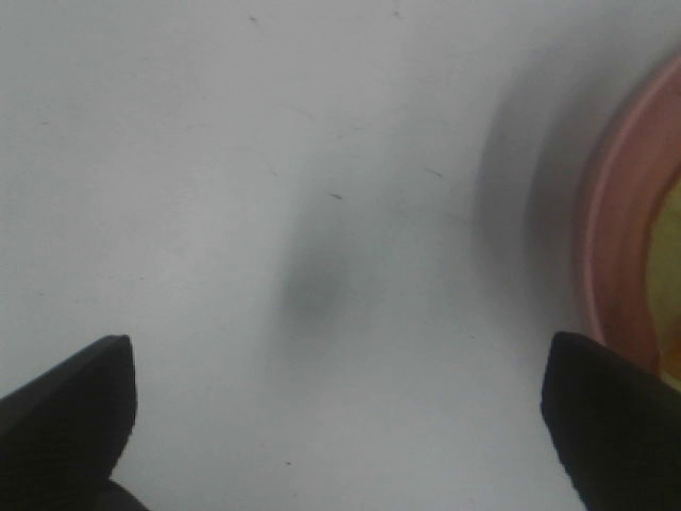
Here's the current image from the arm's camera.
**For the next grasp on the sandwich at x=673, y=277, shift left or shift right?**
right

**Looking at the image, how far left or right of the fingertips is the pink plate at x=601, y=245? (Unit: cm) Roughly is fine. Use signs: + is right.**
11

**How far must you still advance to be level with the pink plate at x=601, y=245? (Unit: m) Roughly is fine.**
0.10

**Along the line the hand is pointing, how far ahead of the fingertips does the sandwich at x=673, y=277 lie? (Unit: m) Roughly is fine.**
0.09

